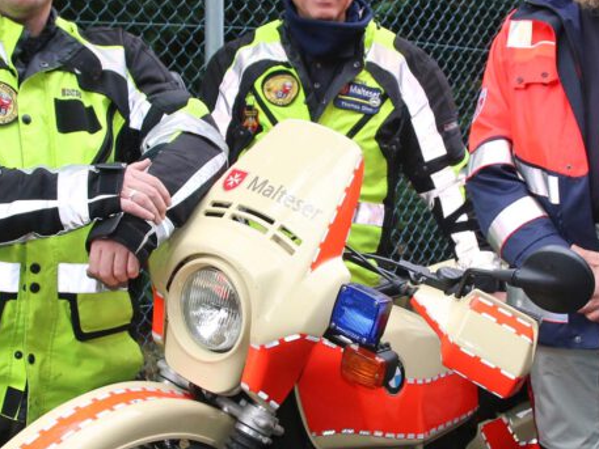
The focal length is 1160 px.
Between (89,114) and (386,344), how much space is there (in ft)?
2.79

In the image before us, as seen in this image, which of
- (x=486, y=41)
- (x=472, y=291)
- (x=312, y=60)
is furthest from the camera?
(x=486, y=41)

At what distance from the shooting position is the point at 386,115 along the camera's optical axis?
3236mm

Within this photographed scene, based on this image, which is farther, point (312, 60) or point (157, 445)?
point (312, 60)

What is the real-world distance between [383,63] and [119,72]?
0.85 metres

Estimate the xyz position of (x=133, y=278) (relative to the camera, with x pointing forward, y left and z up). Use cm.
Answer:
(250, 35, -11)

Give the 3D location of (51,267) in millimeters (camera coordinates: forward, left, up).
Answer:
(2587, 529, -95)

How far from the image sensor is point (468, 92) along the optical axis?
603 cm

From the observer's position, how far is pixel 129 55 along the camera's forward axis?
110 inches

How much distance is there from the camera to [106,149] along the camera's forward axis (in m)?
2.66

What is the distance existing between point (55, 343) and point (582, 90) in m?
1.36

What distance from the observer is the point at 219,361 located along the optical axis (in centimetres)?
231

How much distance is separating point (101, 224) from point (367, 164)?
3.34 feet

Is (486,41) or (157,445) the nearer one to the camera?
(157,445)

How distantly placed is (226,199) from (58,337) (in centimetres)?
50

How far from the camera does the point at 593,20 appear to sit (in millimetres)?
2849

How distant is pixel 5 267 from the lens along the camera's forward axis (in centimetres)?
254

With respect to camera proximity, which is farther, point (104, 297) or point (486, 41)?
point (486, 41)

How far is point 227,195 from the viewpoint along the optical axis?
2.44 m

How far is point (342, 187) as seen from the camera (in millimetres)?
2405

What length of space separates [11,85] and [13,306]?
0.47 metres

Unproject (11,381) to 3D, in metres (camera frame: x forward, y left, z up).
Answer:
(2.54, 0.60, -0.33)

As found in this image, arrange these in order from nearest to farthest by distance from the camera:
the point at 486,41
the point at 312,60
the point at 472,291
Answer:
the point at 472,291, the point at 312,60, the point at 486,41
